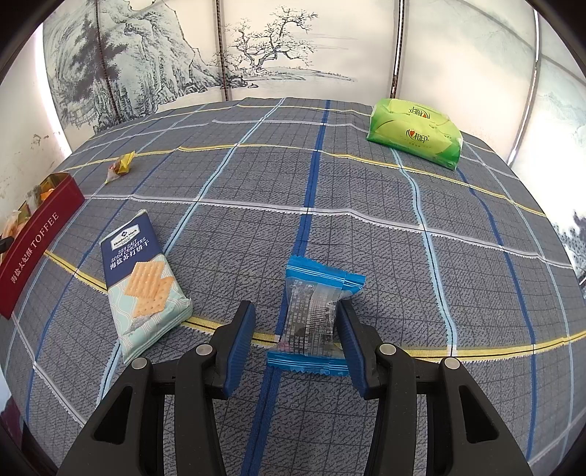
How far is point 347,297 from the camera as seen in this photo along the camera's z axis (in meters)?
0.112

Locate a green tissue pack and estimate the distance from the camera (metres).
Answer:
(414, 134), 0.237 metres

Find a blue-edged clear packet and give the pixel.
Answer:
(313, 315)

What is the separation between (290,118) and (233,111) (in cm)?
14.4

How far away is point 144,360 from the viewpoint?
64 millimetres

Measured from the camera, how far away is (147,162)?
0.875 ft

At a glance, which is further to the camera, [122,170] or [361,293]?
[122,170]

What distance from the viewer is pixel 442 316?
12.1cm

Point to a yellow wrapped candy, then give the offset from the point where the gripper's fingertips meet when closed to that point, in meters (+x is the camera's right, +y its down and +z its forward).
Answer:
(121, 167), offset (-0.247, -0.152, 0.107)

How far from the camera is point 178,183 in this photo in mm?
218

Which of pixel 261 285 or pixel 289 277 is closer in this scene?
pixel 289 277

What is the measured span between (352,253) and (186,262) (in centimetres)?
12.0

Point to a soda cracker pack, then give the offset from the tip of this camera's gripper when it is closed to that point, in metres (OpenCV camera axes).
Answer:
(143, 282), offset (-0.100, -0.014, -0.006)

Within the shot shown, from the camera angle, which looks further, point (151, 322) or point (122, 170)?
point (122, 170)

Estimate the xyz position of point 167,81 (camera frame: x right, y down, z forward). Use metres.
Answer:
(-0.420, -0.558, 0.507)

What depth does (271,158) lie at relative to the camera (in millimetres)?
243

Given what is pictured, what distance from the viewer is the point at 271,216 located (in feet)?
0.594

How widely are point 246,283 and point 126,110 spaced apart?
939mm

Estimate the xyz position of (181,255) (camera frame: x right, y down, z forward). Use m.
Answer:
(-0.085, 0.006, 0.156)

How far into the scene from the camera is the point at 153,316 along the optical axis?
0.351ft

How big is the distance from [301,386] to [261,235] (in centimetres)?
10.9
